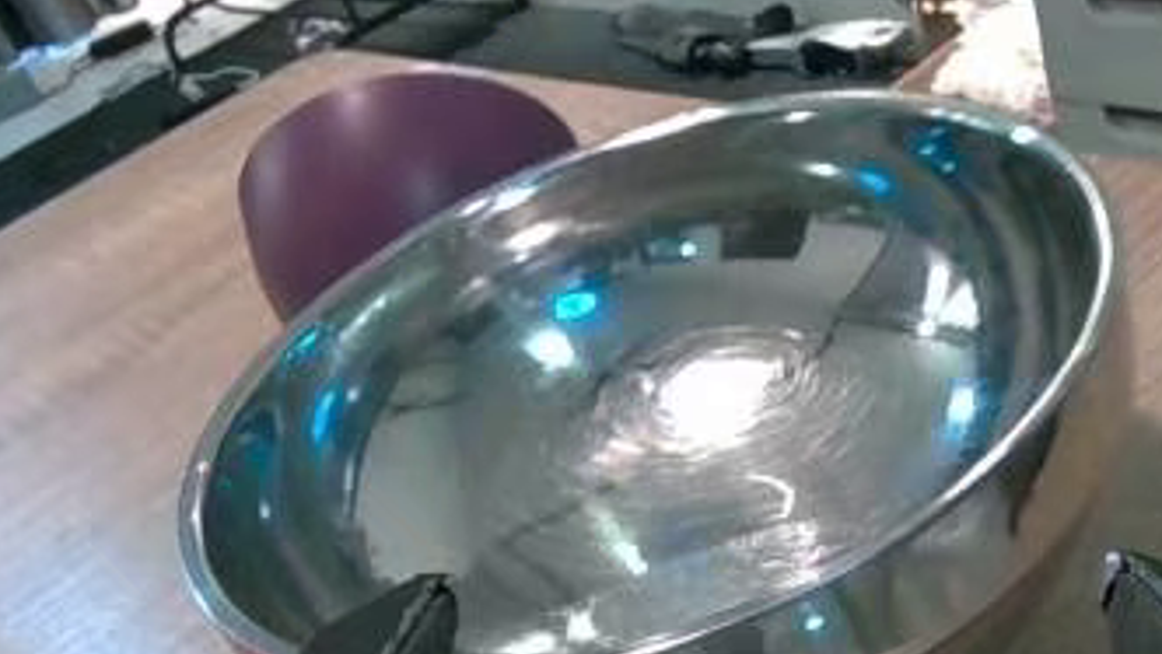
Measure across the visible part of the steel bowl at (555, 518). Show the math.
Physical span ≈ 14.4 cm
Opposite edges: (228, 635), (1121, 317)
Span in the image = √((1121 - 228)² + (635 - 317)²) = 948 px
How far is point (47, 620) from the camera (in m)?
0.369
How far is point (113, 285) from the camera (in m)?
0.556
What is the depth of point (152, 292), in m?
0.536
